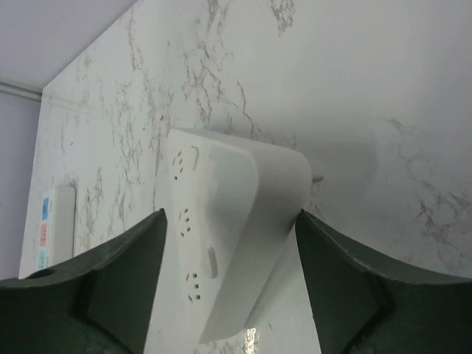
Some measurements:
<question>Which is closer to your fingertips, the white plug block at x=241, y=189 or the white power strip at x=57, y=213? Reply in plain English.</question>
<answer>In the comparison of the white plug block at x=241, y=189 and the white power strip at x=57, y=213, the gripper's nearest is the white plug block.</answer>
